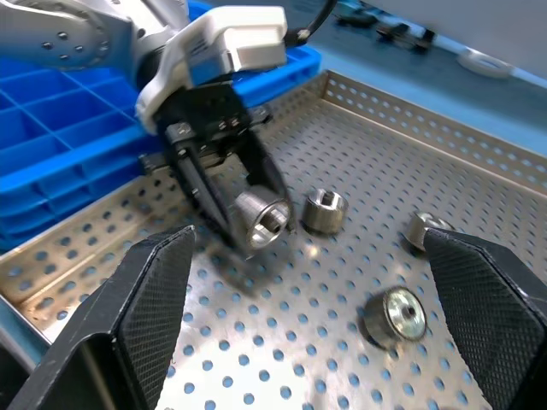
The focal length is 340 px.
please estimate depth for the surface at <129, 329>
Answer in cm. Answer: 6.0 centimeters
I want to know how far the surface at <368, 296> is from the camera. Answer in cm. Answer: 23.6 centimeters
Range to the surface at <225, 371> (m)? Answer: 0.186 meters
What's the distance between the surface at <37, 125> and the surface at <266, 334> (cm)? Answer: 25.8 centimeters
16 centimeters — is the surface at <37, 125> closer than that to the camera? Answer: no
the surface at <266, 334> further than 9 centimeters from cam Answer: yes
